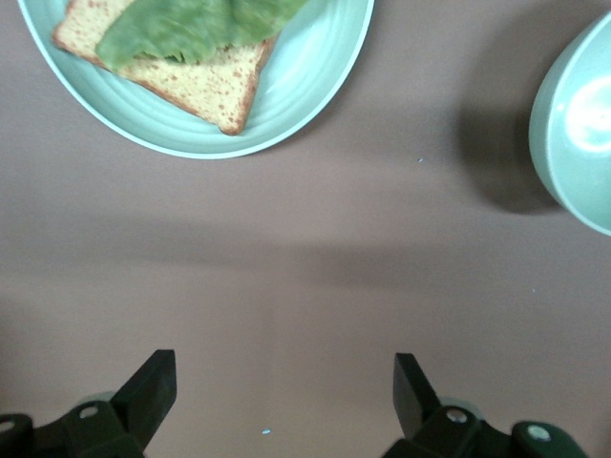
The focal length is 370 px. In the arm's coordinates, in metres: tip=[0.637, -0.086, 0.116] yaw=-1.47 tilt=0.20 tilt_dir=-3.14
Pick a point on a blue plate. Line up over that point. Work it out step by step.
Blue plate: pixel (308, 67)
Spot straight below the gripper: (297, 271)
Gap right in the picture ≈ 0.011 m
Gap up in the picture ≈ 0.140 m
Picture right, in the arm's axes = (cos(yaw), sin(yaw)) = (cos(-1.47), sin(-1.47)) = (0.101, -0.995)
Picture up, in the arm's axes = (-sin(yaw), cos(yaw)) = (0.995, 0.101)
Move = gap right × picture right + gap up × picture up = 0.011 × (0.101, -0.995) + 0.140 × (0.995, 0.101) = (0.140, 0.003) m
New position = tip + move = (0.637, -0.086) + (0.140, 0.003) = (0.777, -0.083) m
Length of the move = √(0.140² + 0.003²) = 0.140 m
Lined up before the move (within 0.02 m)? 0.140 ≥ 0.02, so no
